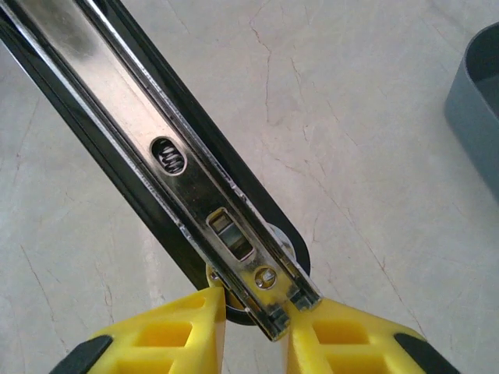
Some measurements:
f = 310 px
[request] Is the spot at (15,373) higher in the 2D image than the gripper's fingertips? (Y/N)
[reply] N.
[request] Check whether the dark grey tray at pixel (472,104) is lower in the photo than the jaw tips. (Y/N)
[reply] N.
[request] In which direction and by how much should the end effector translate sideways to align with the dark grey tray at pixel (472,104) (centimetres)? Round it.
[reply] right 11
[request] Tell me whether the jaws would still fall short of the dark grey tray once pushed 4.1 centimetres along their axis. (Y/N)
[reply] Y.
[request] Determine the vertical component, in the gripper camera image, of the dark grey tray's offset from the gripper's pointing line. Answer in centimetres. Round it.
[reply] up 4
